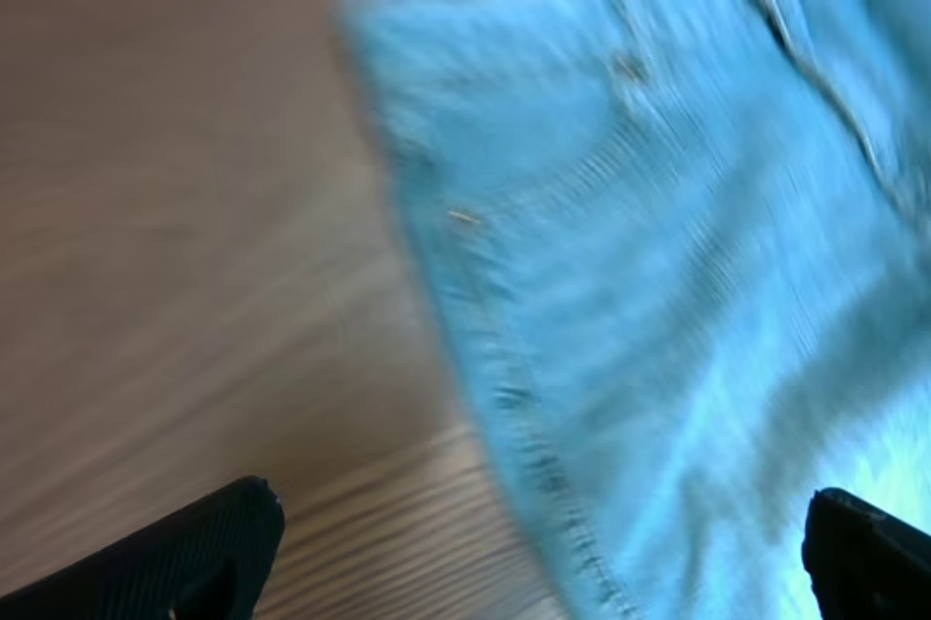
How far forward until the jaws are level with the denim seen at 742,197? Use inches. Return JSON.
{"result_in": 7.4}
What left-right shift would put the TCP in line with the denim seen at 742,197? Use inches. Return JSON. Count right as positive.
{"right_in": 3.7}
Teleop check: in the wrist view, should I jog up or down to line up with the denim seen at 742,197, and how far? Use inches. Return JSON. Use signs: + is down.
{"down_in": -0.2}
